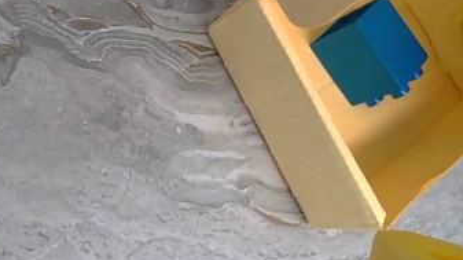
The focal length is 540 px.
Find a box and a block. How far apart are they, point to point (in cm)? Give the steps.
Box: pixel (322, 139), depth ≈ 21.4 cm
Block: pixel (373, 50), depth ≈ 24.3 cm
Gap across the image ≈ 4.8 cm
Depth gap = 24.3 - 21.4 = 2.9 cm
Distance = √(gap across the image² + depth gap²) = √(4.8² + 2.9²) = 5.6 cm
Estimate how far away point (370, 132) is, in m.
0.270
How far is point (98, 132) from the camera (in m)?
0.207
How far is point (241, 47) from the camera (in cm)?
23.1
